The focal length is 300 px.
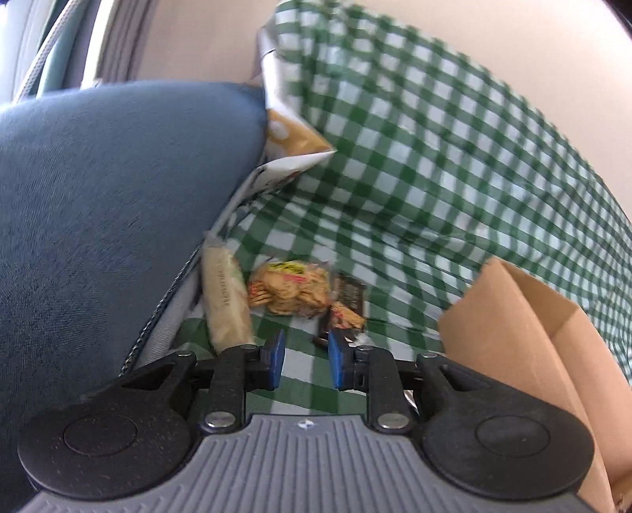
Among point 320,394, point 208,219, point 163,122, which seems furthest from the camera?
point 208,219

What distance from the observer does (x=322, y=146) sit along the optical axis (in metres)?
0.39

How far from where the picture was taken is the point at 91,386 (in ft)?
0.34

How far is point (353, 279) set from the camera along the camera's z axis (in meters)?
0.36

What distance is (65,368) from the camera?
0.08m

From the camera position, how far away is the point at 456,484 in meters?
0.04

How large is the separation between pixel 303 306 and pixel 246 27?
2.304ft

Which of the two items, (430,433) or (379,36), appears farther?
(379,36)

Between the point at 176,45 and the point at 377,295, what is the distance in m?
0.79

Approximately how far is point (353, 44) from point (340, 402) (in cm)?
52.7

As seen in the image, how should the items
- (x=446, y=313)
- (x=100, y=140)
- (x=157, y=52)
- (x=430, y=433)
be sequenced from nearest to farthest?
(x=430, y=433) < (x=100, y=140) < (x=446, y=313) < (x=157, y=52)

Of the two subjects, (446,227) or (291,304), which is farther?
(446,227)

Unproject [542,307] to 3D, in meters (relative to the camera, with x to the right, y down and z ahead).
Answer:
(0.376, 0.069, 0.358)

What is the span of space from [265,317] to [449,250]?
41.6 centimetres

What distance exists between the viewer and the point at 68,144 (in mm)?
97

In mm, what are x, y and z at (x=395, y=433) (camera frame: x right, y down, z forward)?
(20, 39, 57)

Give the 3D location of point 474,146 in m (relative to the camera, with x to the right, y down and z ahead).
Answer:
(0.334, -0.236, 0.487)

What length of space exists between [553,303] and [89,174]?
573 millimetres

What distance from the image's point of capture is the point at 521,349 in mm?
226

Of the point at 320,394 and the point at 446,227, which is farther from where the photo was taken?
the point at 446,227

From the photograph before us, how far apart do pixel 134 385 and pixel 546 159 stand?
790 millimetres

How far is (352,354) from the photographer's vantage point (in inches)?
4.26

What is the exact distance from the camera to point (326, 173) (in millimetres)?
485
